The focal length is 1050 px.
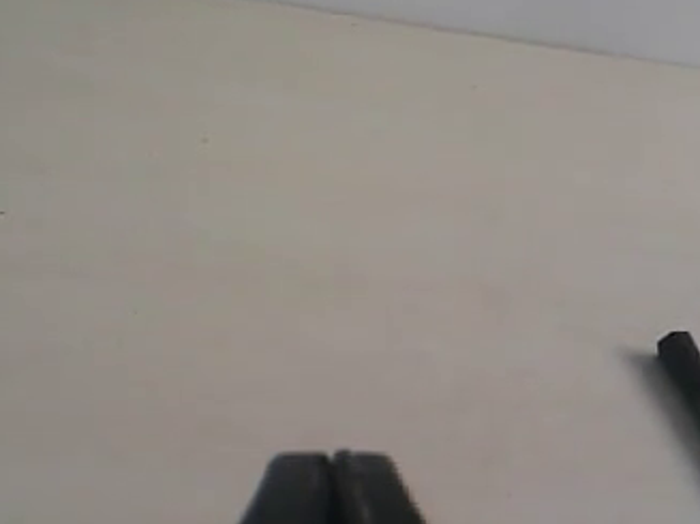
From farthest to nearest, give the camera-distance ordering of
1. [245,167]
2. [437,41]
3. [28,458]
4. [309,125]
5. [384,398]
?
[437,41] > [309,125] > [245,167] > [384,398] > [28,458]

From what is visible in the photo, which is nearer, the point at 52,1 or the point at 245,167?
the point at 245,167

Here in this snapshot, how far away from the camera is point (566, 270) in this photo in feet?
1.702

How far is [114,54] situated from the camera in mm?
585

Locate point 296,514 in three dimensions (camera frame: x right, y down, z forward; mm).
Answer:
(-5, 24, 99)

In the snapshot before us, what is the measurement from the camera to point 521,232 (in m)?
0.537

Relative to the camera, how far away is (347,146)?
56.5 cm

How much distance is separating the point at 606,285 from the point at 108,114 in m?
0.263

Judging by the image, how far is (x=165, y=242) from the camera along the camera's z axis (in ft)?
1.513

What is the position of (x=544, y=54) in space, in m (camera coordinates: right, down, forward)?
(0.133, -0.142, 0.724)

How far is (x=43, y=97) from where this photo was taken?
1.744ft

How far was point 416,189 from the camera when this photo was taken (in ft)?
1.797

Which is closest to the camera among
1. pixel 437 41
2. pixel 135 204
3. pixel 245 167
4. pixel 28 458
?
pixel 28 458

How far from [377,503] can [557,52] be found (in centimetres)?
66.8

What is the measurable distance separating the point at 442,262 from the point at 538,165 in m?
0.127

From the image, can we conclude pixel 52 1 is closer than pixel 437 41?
Yes

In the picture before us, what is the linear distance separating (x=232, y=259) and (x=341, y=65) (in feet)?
0.721

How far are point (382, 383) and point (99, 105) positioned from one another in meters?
0.224

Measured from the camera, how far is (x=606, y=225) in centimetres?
56.0

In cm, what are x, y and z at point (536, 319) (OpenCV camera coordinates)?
(8.5, 2.6, 48.1)

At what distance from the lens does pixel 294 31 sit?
2.178ft

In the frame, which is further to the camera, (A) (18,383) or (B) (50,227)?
(B) (50,227)
